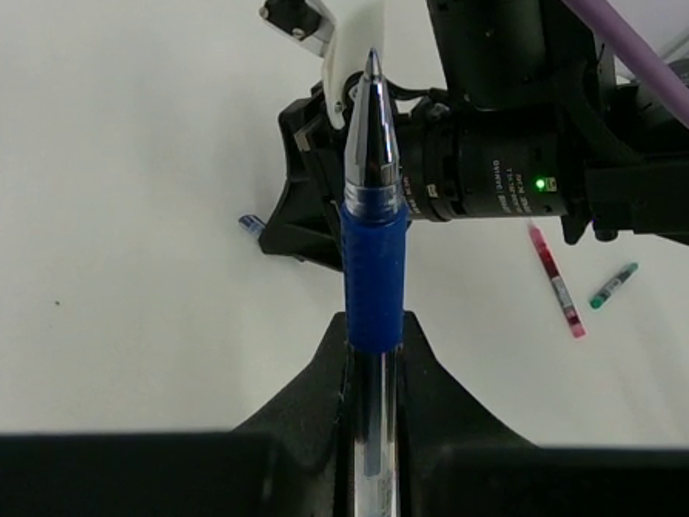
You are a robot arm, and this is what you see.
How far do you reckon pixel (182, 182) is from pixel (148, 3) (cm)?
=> roughly 16.2cm
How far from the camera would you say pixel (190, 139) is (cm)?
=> roughly 42.1cm
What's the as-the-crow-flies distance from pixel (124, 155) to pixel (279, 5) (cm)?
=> roughly 16.2cm
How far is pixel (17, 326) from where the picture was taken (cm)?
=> roughly 31.1cm
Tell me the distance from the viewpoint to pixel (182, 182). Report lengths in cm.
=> roughly 40.0cm
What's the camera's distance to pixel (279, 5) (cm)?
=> roughly 28.0cm
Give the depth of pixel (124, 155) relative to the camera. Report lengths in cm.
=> roughly 38.8cm
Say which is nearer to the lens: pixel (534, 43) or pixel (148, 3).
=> pixel (534, 43)
